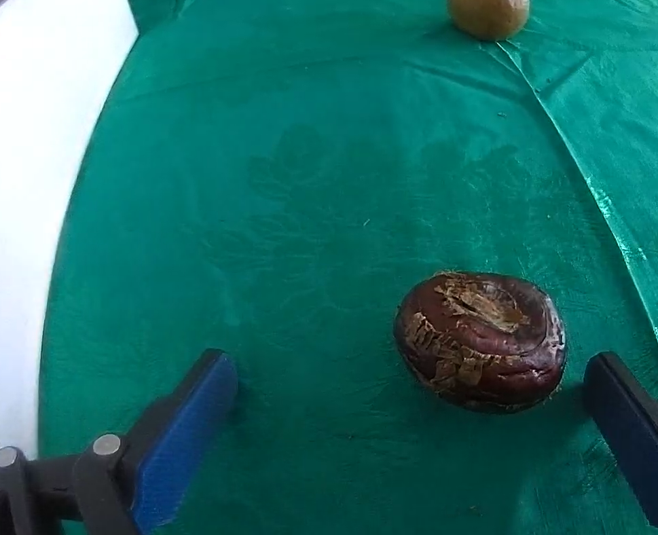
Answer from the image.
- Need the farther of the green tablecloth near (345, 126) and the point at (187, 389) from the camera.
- the green tablecloth near (345, 126)
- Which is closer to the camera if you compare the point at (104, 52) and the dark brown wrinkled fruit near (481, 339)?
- the dark brown wrinkled fruit near (481, 339)
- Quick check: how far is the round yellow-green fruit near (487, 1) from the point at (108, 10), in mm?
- about 254 mm
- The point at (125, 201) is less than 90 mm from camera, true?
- no
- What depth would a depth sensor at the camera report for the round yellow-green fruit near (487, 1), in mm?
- about 180 mm
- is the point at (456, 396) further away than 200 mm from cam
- no
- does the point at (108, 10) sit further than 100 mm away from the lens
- yes
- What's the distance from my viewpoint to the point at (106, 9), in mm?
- about 225 mm
